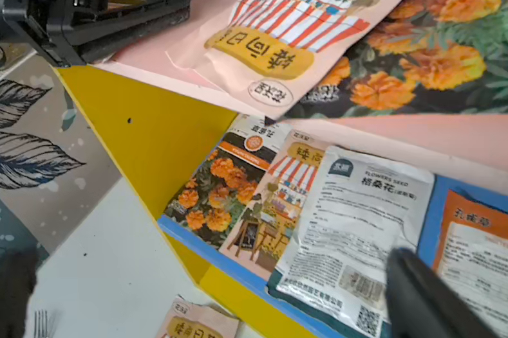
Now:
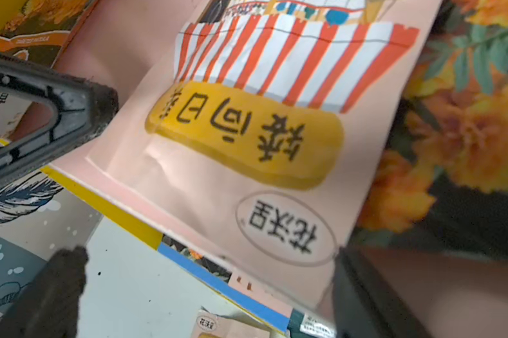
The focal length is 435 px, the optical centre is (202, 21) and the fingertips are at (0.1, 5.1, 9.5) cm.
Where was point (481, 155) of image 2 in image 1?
[440, 74]
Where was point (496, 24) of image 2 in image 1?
[450, 21]
